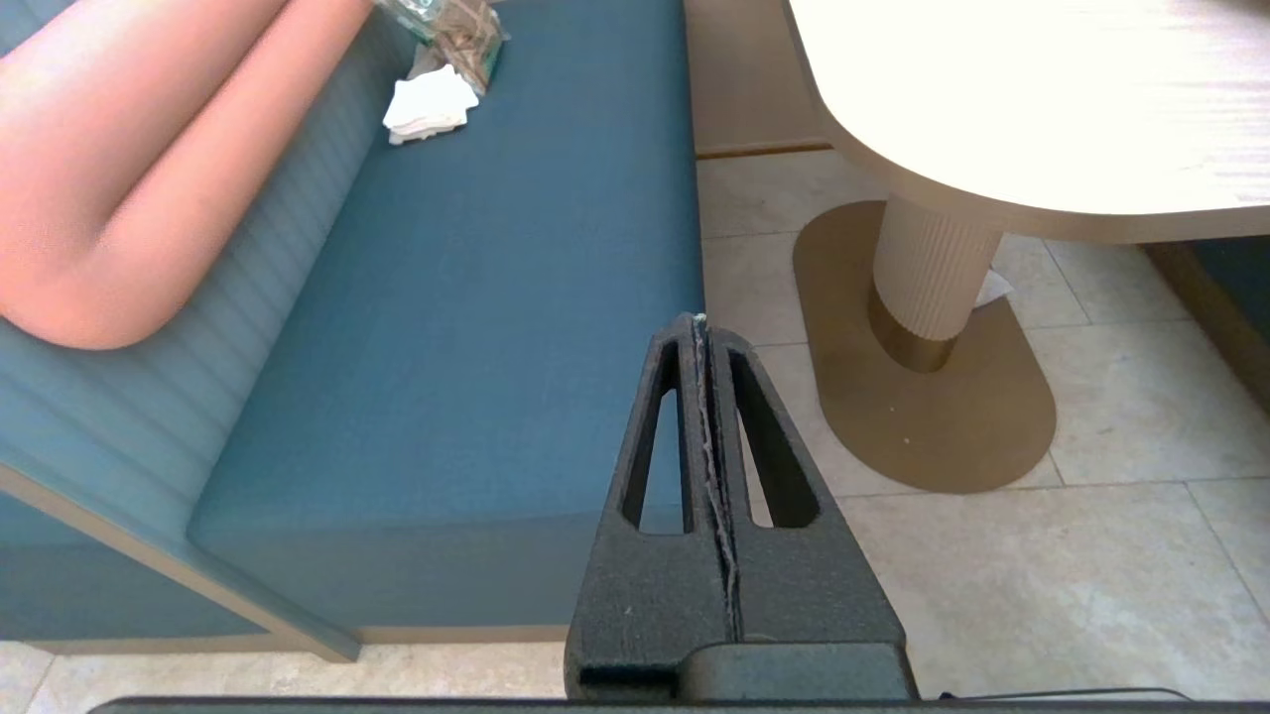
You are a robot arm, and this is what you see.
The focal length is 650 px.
### width of the table pedestal at (937, 400)? A rough figure will do.
401 mm

